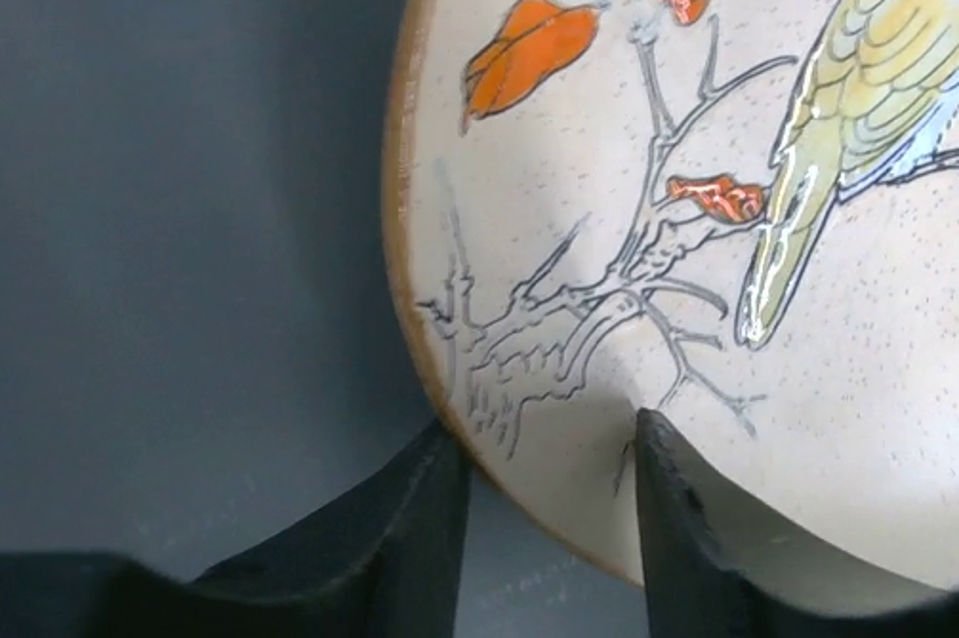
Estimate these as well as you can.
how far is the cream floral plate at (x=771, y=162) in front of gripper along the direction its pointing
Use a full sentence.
Along the tool axis, the cream floral plate at (x=771, y=162) sits beyond the tool tip by 4.5cm.

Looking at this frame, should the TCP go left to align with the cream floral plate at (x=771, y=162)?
no

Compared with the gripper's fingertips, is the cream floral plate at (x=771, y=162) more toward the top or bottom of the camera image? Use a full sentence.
The cream floral plate at (x=771, y=162) is nearer the top of the camera image than the gripper's fingertips.

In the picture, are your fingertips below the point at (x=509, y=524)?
No.

